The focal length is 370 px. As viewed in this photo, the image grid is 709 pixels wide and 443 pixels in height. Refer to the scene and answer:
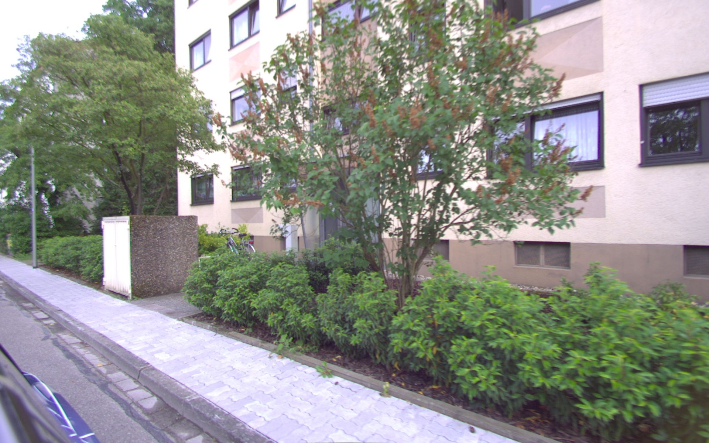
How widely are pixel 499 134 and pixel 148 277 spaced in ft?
21.9

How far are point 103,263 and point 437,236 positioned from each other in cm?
779

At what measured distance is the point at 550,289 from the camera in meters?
6.45

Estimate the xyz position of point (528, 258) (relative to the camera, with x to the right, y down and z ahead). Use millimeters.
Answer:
(3344, 693, 6854)

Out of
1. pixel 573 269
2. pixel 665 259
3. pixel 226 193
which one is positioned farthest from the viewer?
pixel 226 193

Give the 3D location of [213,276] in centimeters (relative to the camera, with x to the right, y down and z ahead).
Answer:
(-329, 132, 897)

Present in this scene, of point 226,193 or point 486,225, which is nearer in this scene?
point 486,225

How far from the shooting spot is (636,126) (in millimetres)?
5726

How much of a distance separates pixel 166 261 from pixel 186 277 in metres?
0.53

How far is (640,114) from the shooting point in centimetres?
571

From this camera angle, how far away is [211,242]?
10618 millimetres

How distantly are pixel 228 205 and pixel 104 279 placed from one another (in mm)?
5665

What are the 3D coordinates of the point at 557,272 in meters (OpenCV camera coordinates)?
(3.67, 0.89, 6.50)

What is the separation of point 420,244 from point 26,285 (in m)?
10.2

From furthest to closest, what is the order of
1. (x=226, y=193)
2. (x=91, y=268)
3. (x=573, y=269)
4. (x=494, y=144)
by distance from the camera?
(x=226, y=193) → (x=91, y=268) → (x=573, y=269) → (x=494, y=144)

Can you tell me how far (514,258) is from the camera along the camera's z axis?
695 cm

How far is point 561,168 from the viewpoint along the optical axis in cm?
385

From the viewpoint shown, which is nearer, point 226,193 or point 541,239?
point 541,239

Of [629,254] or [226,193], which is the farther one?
[226,193]

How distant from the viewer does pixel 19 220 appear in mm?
16531

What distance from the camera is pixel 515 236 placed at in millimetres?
3500

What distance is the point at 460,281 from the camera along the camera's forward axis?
24.9 feet

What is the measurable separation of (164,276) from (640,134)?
8.62 meters
